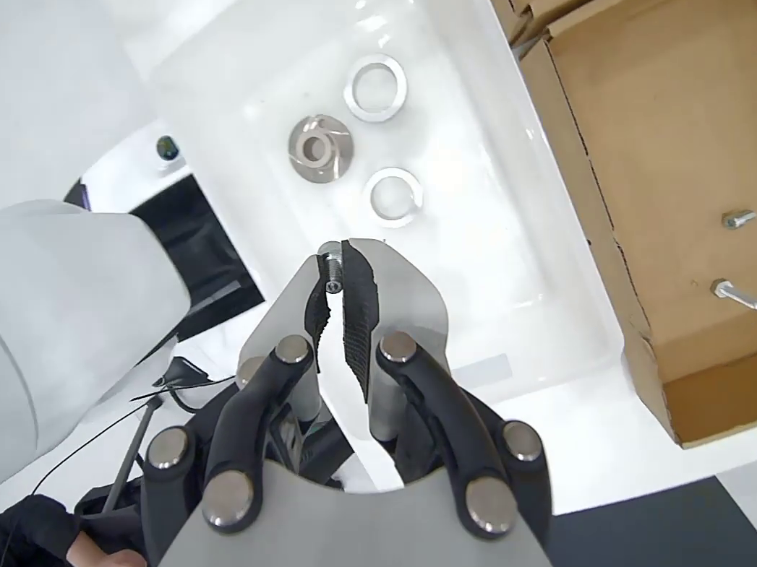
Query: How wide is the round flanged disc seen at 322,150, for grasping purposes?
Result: approx. 2.1 inches
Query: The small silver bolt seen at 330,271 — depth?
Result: approx. 5.0 inches
